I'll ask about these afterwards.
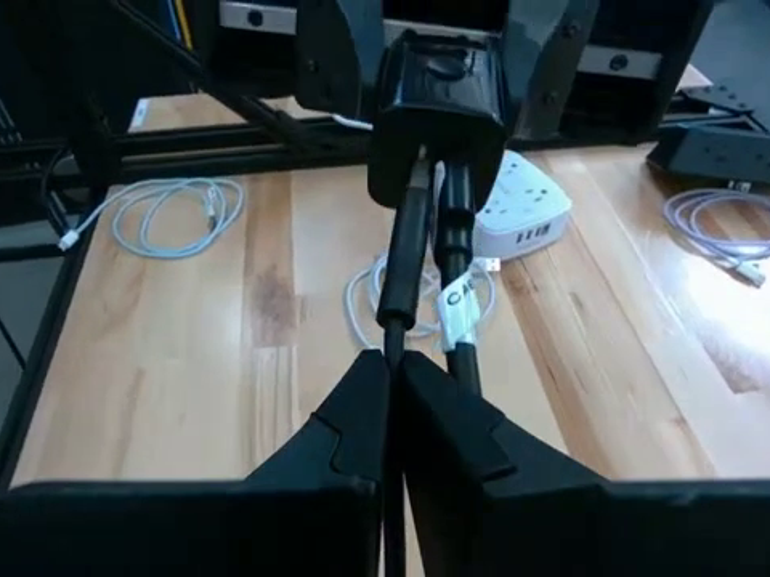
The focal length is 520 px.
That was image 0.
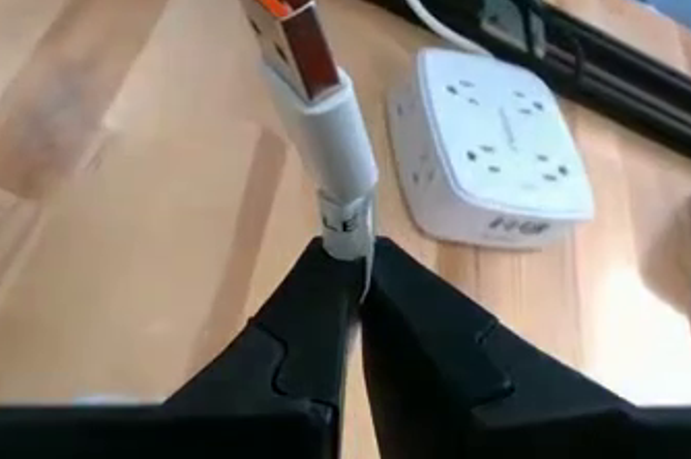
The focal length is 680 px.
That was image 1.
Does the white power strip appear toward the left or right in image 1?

right

